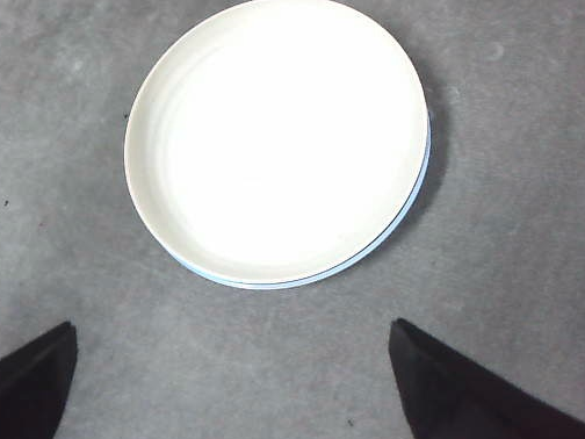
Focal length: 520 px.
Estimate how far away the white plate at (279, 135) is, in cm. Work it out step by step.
Actual span: about 20.2 cm
Edges: (138, 212), (415, 73)
Span in the image = sqrt((415 - 138)^2 + (212 - 73)^2) = 310 px
Depth = focal length * actual span / span in the image = 520 * 20.2 / 310 = 33.9 cm
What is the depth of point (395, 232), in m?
0.332
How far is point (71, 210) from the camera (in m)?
0.409
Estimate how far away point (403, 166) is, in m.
0.329
